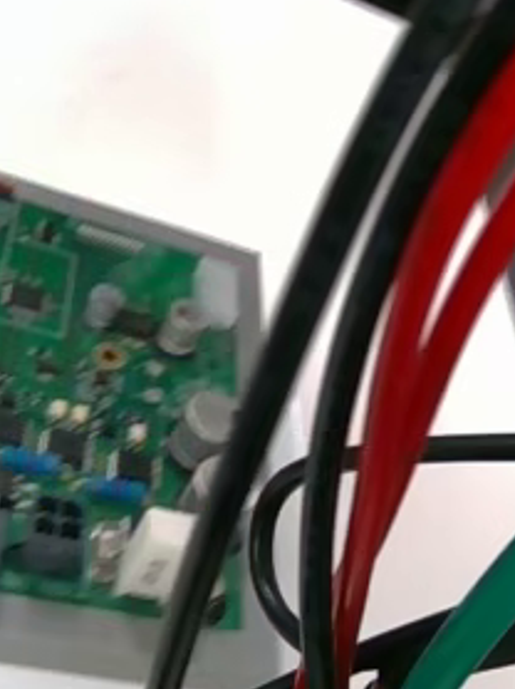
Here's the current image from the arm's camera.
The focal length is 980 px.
[request] Would the point at (189, 425) be more than 10 cm from the camera in this shot? (yes/no)
[reply] yes
[request] In the actual world, the point at (115, 558) is how far from the point at (189, 425)?
[reply] 4.2 cm
[request] From where this photo was taken, how far away is the point at (357, 16)?
[reply] 89.5 cm
